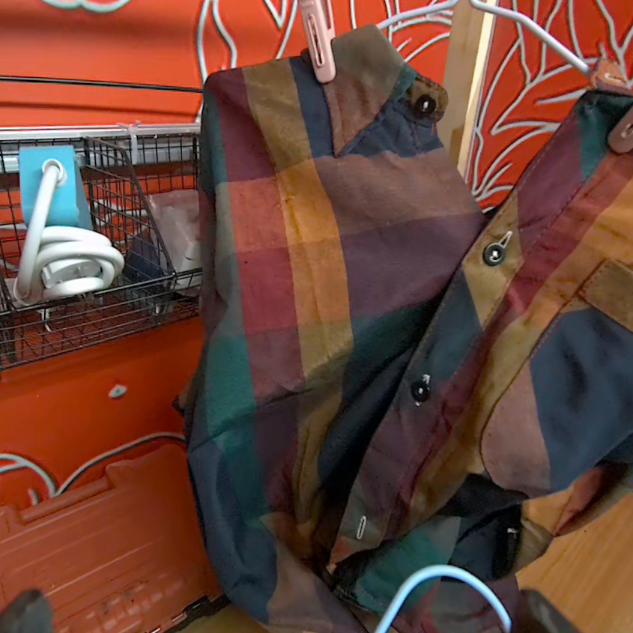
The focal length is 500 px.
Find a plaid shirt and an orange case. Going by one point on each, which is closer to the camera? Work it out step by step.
Plaid shirt: at (448, 360), depth ≈ 30.4 cm
Orange case: at (108, 547), depth ≈ 47.8 cm
Depths: 30.4 < 47.8
Closer: plaid shirt
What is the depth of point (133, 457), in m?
0.617
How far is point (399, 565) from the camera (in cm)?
37.6
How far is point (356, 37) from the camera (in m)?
0.323
